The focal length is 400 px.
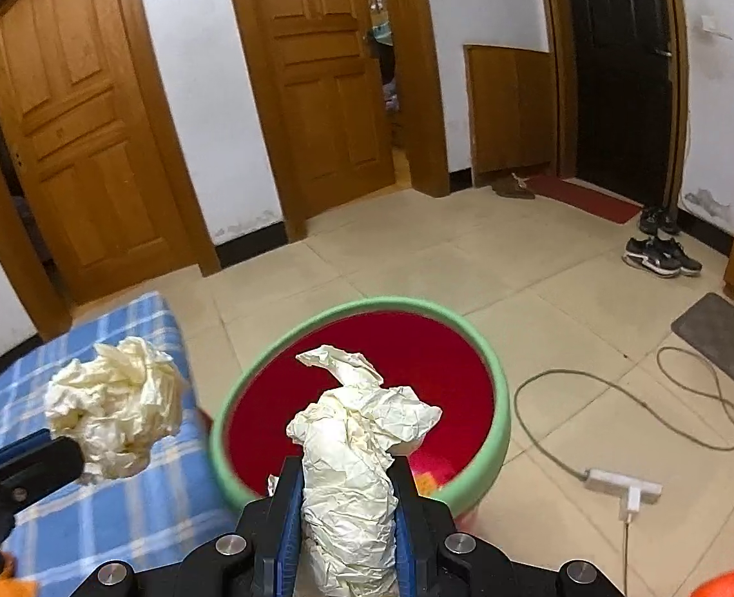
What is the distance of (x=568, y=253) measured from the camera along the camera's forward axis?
1.517m

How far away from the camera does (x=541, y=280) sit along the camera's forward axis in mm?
1362

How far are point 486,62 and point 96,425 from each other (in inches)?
93.44

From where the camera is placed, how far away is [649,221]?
1623 millimetres

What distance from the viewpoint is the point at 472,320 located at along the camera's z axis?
3.975ft

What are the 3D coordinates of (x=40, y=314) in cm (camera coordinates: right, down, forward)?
(-151.4, 0.1, 140.3)

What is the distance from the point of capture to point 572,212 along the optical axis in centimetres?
188.8

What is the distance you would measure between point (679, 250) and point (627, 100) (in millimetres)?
1114

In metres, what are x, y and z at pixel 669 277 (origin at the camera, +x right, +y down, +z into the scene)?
(1.232, -0.146, 1.291)

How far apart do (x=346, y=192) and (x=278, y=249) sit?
622mm

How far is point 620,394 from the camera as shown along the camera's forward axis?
2.851ft

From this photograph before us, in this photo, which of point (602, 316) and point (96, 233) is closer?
point (602, 316)

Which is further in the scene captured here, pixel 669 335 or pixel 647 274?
pixel 647 274

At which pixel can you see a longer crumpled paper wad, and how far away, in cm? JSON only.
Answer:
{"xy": [359, 479], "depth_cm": 8.8}

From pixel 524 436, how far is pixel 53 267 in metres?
2.305

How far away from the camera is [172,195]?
1.696m

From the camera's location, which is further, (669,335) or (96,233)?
(96,233)

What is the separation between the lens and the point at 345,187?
2242mm
